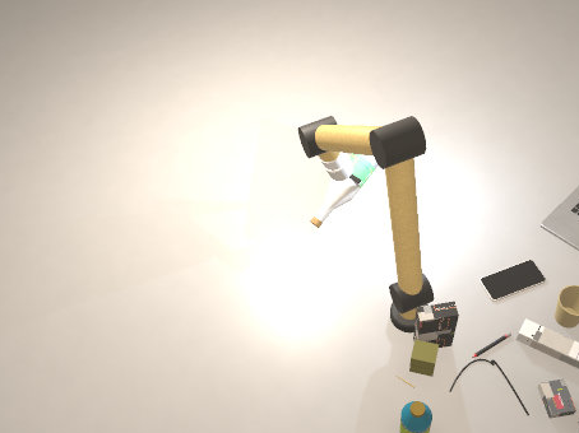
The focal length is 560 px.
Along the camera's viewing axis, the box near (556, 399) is 1.19 m out.
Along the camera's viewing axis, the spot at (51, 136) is 2.02 m out.
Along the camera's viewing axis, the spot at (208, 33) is 2.27 m out.
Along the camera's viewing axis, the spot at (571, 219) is 1.49 m out.
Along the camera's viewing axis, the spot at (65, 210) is 1.79 m out.
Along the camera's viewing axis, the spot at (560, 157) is 1.65 m out.
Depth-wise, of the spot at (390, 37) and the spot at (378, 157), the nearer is the spot at (378, 157).
